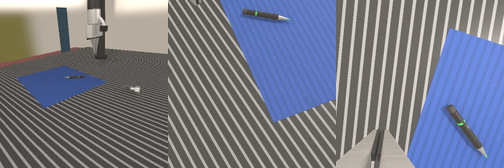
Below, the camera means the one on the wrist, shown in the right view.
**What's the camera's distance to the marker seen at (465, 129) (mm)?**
209 millimeters.

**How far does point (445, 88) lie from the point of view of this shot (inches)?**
8.2 inches.

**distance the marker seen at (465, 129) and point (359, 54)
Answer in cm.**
18.8 centimeters.

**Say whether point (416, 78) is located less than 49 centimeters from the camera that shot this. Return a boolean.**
True

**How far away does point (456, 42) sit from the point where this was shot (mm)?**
205 millimeters.

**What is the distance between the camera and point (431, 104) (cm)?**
20.7 centimeters.

